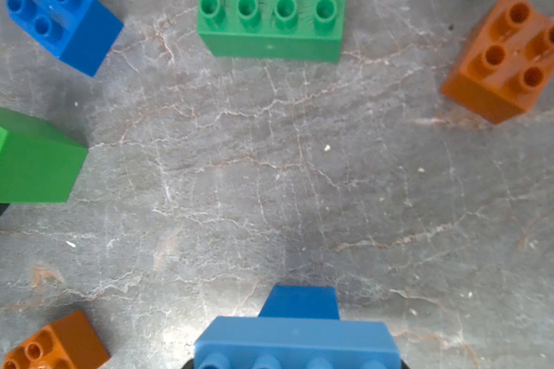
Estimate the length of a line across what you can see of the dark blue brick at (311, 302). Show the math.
Real size: about 3.3 cm
Edges: (266, 301), (337, 303)
Size in pixels = sqrt((337 - 266)^2 + (303 - 301)^2) = 71 px
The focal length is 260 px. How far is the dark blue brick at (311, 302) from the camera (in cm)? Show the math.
Depth = focal length * real size / size in pixels = 260 * 3.3 / 71 = 12.1 cm
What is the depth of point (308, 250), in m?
0.136
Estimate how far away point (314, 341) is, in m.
0.083
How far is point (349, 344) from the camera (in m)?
0.082
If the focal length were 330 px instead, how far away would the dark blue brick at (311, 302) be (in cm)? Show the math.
Depth = focal length * real size / size in pixels = 330 * 3.3 / 71 = 15.3 cm
